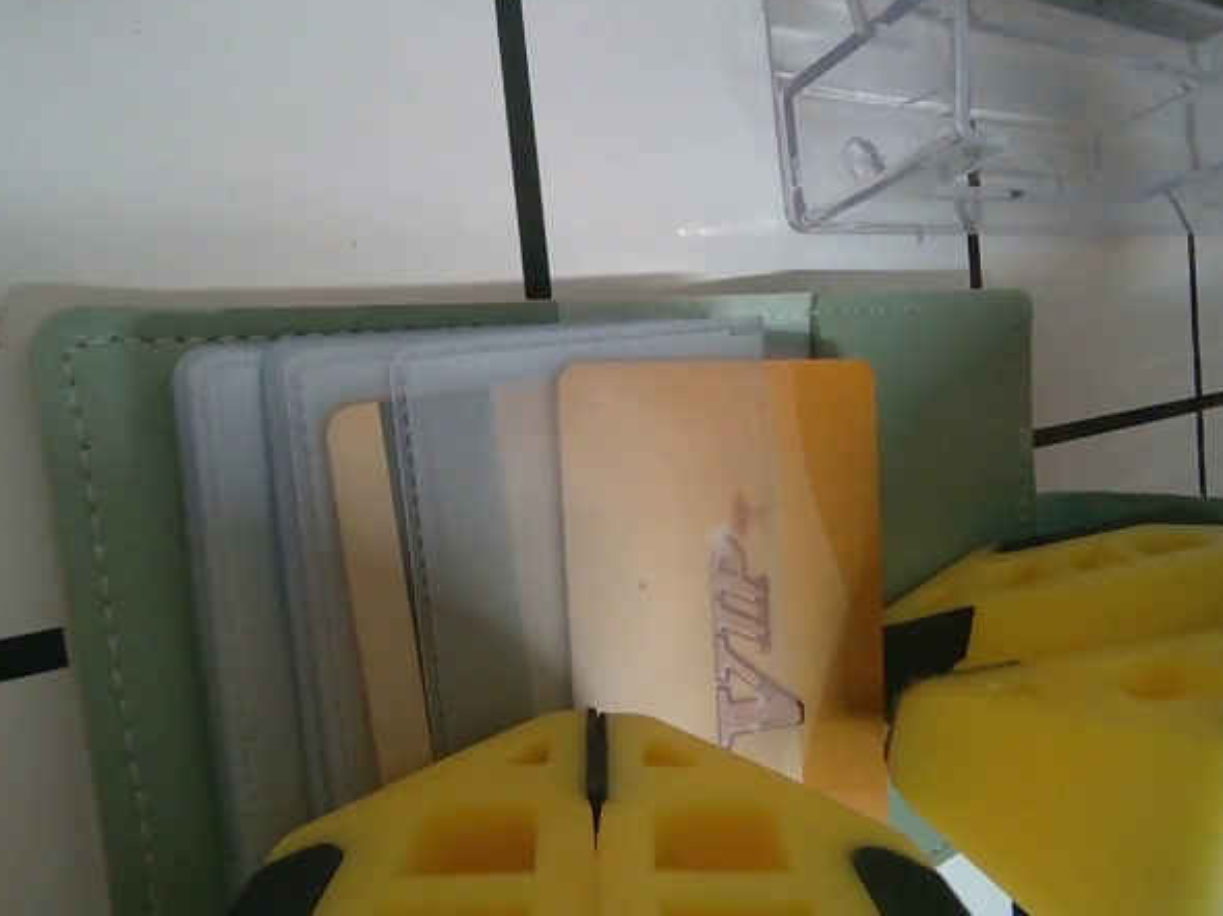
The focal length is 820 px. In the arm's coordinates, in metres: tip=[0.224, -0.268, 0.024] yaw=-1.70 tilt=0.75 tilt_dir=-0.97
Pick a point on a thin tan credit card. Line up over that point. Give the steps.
Thin tan credit card: pixel (355, 432)
Going straight down, the gripper lands at: (524, 719)
Error right in the picture ≈ -0.027 m
Error up in the picture ≈ 0.037 m
Picture right, in the arm's axes = (cos(yaw), sin(yaw)) = (cos(-1.70), sin(-1.70)) = (-0.129, -0.992)
Picture up, in the arm's axes = (-sin(yaw), cos(yaw)) = (0.992, -0.129)
Move = error right × picture right + error up × picture up = -0.027 × (-0.129, -0.992) + 0.037 × (0.992, -0.129) = (0.040, 0.022) m
Goal = tip + move = (0.224, -0.268) + (0.040, 0.022) = (0.264, -0.246) m
Distance to move = √(0.040² + 0.022²) = 0.046 m
Lined up to begin with (within 0.02 m)? 0.046 ≥ 0.02, so no
